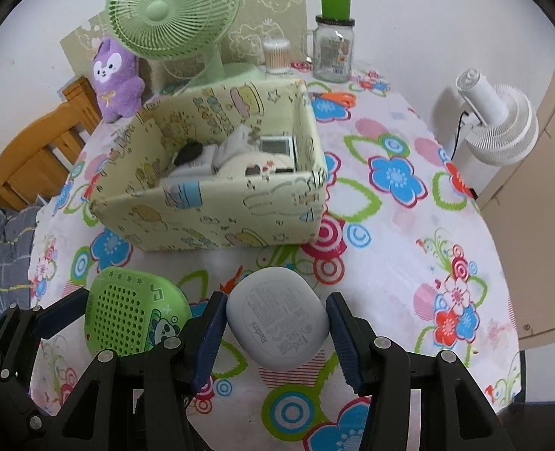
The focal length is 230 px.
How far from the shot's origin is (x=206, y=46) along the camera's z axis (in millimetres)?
276

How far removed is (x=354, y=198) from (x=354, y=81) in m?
0.324

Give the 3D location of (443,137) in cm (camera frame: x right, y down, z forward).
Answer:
(64.0, -35.3, 68.9)

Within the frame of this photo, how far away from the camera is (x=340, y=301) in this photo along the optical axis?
4.10 inches

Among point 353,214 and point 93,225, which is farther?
point 93,225

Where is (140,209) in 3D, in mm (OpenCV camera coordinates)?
(-104, -14, 155)

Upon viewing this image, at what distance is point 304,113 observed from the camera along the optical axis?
0.187m

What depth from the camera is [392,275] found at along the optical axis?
0.671 ft

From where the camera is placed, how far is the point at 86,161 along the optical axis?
356 mm

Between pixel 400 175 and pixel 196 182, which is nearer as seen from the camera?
pixel 196 182

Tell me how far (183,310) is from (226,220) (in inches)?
3.21

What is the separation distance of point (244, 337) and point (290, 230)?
0.110 m

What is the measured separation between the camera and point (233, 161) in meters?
0.232

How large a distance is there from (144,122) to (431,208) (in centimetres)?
36.2

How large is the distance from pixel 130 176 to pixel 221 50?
0.428m

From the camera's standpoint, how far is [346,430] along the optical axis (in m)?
0.136

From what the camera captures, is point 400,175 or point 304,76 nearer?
point 400,175

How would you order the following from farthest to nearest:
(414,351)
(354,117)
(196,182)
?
(354,117) → (414,351) → (196,182)

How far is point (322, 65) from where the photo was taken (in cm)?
36.7

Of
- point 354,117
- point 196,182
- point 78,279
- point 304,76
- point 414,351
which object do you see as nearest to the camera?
point 196,182

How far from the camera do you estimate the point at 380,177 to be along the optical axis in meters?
0.265

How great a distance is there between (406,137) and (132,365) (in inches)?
15.71

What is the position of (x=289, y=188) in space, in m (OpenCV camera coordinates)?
(0.007, -0.024, 0.148)
